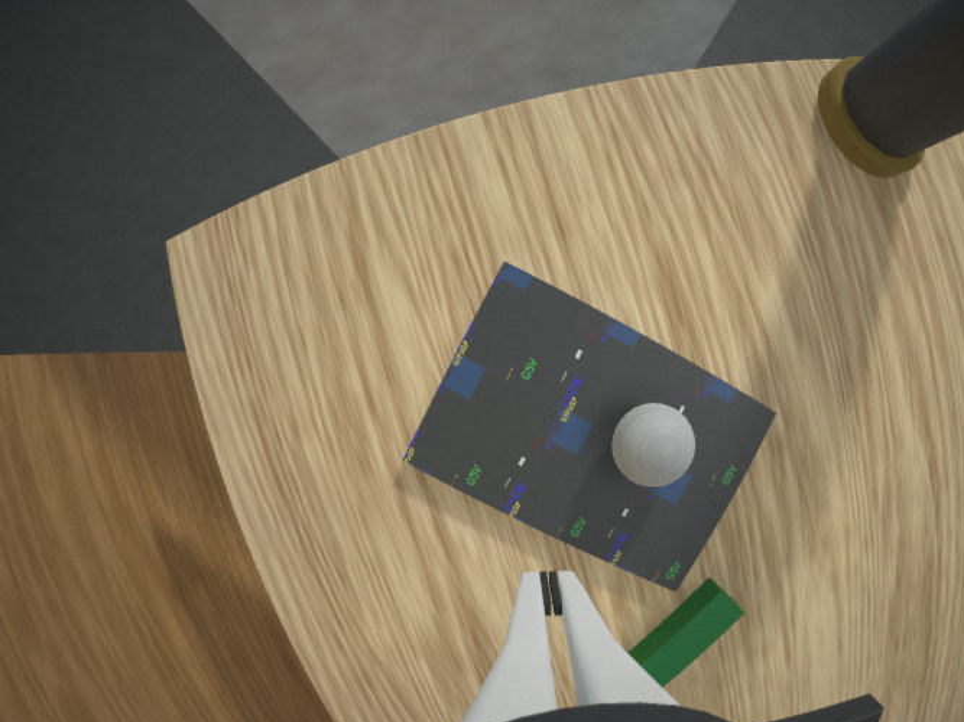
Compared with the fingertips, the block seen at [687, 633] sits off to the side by 3.7 inches to the right.
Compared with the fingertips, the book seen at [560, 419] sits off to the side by 0.6 inches to the right.
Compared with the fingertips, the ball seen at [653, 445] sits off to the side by 2.2 inches to the right.
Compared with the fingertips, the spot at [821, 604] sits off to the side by 8.1 inches to the right.
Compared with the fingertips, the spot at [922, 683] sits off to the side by 14.0 inches to the right.
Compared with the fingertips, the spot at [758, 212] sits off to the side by 5.5 inches to the right.
